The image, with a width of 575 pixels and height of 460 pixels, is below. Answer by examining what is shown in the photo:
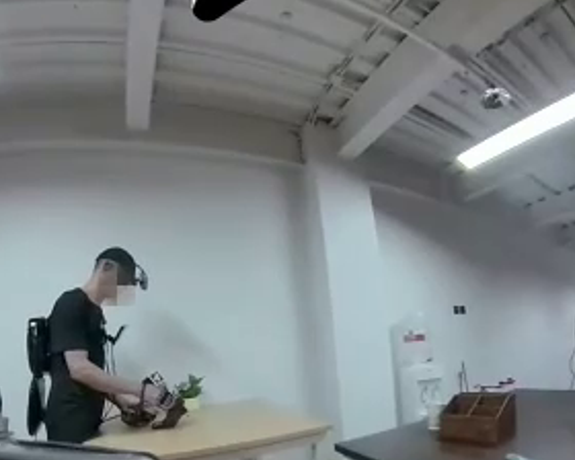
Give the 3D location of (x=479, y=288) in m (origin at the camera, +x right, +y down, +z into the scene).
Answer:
(2.187, 0.541, 3.208)

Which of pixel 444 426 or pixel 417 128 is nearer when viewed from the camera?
pixel 444 426

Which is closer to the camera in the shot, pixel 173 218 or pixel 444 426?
pixel 444 426

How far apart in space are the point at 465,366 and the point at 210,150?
3.098 metres

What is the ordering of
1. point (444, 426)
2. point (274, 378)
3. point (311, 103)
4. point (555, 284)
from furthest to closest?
1. point (555, 284)
2. point (311, 103)
3. point (274, 378)
4. point (444, 426)

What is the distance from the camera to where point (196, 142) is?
2291 mm

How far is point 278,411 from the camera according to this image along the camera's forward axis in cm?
138.1

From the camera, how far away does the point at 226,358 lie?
1.906 m

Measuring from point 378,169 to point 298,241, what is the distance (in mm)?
1124

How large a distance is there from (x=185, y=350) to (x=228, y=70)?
190.1 centimetres

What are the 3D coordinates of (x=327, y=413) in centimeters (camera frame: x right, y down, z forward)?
(30.9, 130.5, 195.1)

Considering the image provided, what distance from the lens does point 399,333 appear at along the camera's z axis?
2.413 metres

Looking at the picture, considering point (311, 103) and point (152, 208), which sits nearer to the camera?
point (152, 208)

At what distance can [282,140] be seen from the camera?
2628mm

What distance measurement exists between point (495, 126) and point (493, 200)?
152.0cm

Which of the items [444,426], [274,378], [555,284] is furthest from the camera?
[555,284]

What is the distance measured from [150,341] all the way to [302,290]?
1.159m

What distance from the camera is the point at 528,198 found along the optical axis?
3952 millimetres

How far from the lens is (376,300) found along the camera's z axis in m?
2.255

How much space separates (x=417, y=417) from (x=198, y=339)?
1803 mm

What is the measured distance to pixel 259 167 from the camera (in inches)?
101.17

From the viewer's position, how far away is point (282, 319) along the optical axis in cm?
216.7

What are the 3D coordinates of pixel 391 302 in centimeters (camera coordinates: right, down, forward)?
(92.5, 60.6, 262.7)
